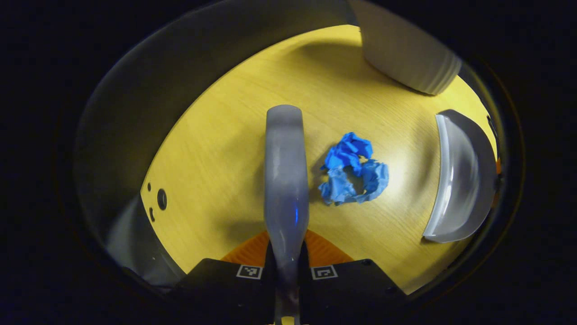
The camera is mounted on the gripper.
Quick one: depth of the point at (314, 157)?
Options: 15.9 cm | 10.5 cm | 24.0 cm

15.9 cm

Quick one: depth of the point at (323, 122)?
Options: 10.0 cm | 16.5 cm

16.5 cm

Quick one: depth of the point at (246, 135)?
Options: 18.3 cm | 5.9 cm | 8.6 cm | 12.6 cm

18.3 cm

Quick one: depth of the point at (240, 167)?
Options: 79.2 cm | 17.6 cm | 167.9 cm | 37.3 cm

17.6 cm

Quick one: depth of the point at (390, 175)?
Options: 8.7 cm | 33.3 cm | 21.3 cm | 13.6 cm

13.6 cm

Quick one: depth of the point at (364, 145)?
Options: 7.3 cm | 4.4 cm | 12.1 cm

12.1 cm

